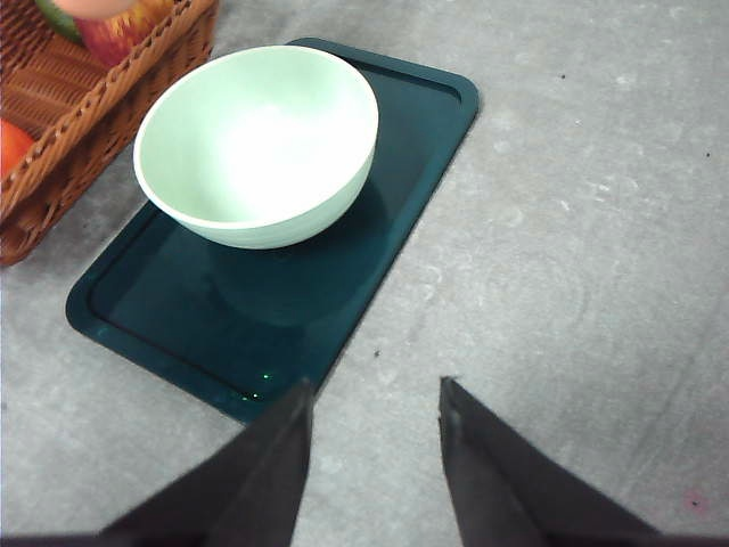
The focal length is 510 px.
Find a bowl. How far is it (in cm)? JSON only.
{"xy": [254, 150], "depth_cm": 33.3}
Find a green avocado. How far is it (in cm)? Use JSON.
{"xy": [59, 19], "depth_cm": 39.7}
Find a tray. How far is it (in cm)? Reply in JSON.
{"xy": [231, 324], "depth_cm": 28.8}
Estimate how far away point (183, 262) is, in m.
0.31
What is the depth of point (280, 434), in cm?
9.5
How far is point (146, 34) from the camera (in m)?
0.35
